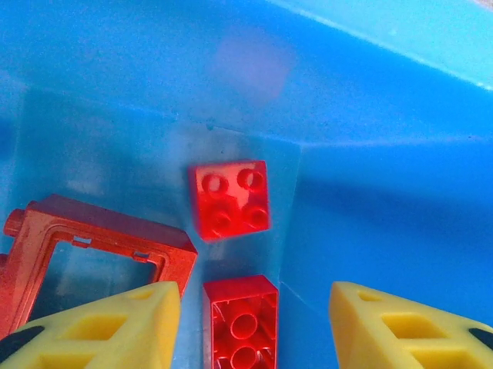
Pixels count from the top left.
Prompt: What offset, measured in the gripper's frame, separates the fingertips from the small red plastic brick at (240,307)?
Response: 0.6 centimetres left, 3.5 centimetres down and 2.9 centimetres forward.

